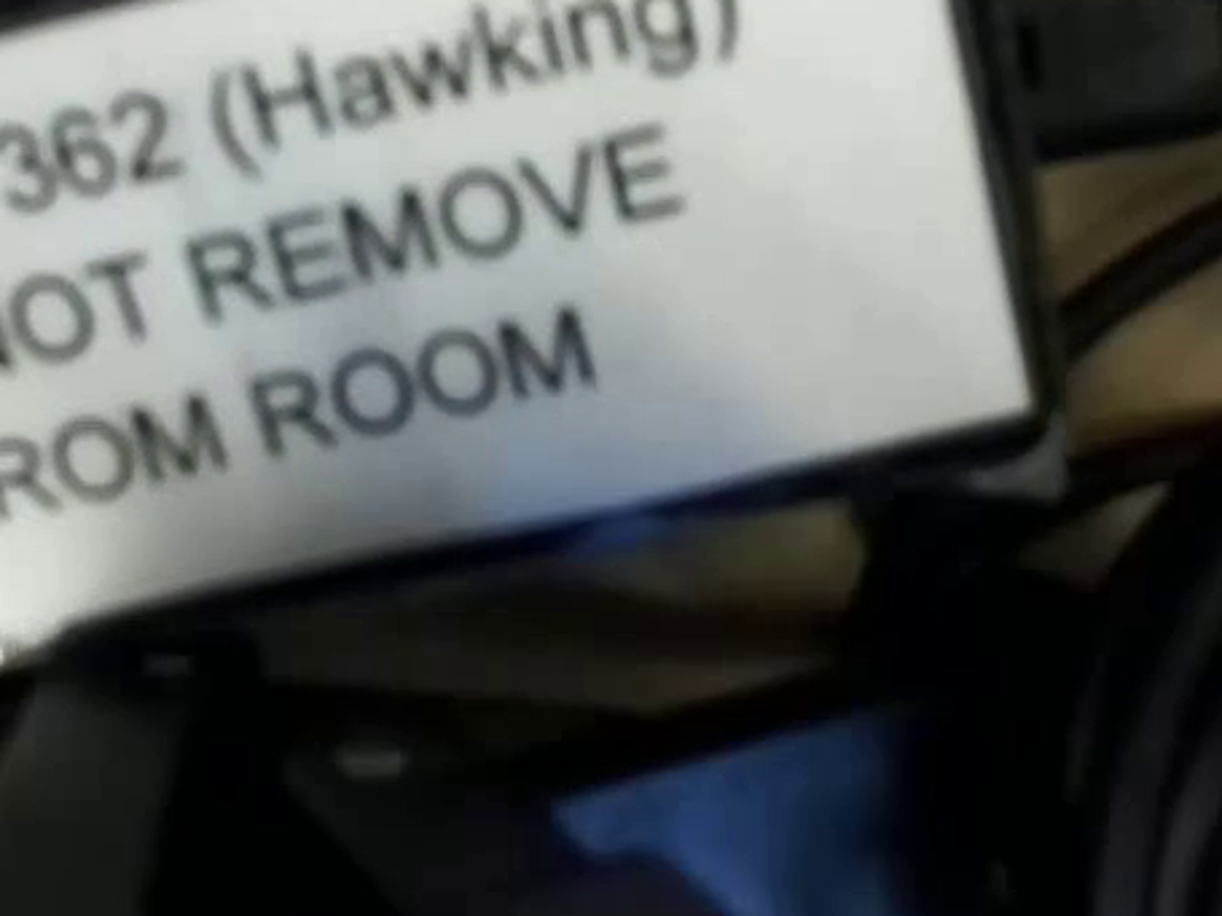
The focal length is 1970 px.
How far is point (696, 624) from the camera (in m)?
0.162
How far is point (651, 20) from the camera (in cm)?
12.2
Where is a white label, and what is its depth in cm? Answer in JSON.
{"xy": [449, 237], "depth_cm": 12.5}
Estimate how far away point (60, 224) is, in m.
0.124
